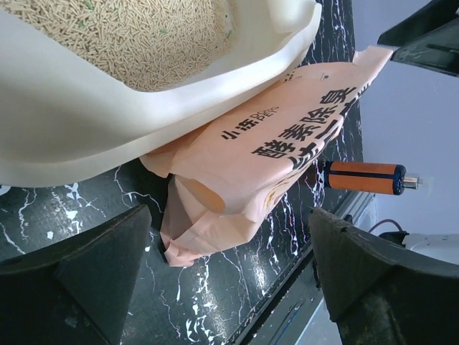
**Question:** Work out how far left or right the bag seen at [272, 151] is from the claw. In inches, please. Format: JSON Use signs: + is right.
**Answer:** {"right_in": 1.1}

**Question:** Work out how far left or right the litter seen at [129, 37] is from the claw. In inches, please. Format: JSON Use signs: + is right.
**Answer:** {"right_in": -3.3}

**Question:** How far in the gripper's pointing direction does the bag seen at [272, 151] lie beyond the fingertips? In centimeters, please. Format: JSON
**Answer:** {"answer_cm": 4.2}

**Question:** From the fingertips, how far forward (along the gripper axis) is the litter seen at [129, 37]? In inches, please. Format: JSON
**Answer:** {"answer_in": 6.1}

